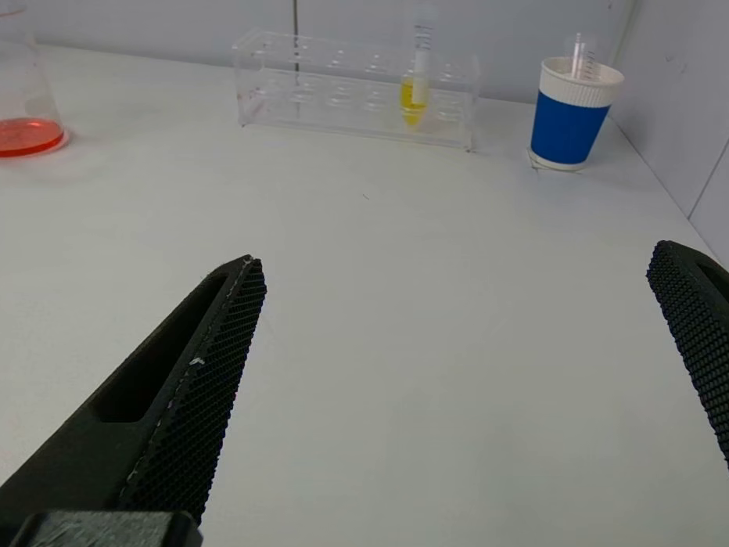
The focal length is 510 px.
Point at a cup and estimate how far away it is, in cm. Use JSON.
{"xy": [574, 98], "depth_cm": 46.0}
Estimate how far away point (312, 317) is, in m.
0.308
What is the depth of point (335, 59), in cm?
64.6
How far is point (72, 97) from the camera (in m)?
0.519
